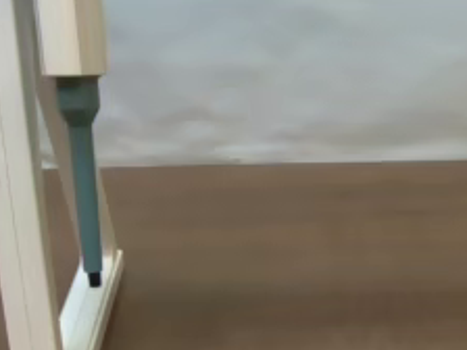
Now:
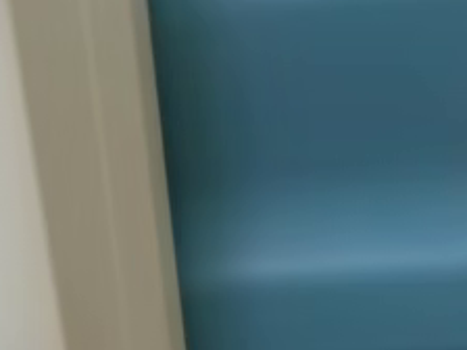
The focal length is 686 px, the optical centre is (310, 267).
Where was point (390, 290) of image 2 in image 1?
out of view
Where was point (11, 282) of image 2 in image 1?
out of view
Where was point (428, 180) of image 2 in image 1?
out of view
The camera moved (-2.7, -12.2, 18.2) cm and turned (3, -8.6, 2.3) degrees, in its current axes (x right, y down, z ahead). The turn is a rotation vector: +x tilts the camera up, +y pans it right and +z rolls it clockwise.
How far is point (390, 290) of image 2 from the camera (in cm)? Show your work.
Match in image 1: out of view, so can't triangulate
Depth by eye ≈ 9.4 cm
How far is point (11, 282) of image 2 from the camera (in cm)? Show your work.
Match in image 1: out of view, so can't triangulate
Depth by eye ≈ 6.5 cm
